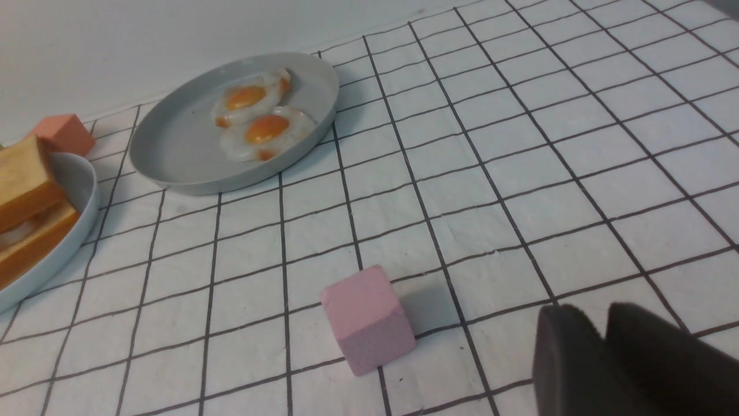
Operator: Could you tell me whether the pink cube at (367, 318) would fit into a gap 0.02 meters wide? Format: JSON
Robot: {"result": false}
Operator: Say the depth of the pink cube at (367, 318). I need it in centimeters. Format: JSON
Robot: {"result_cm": 24.4}
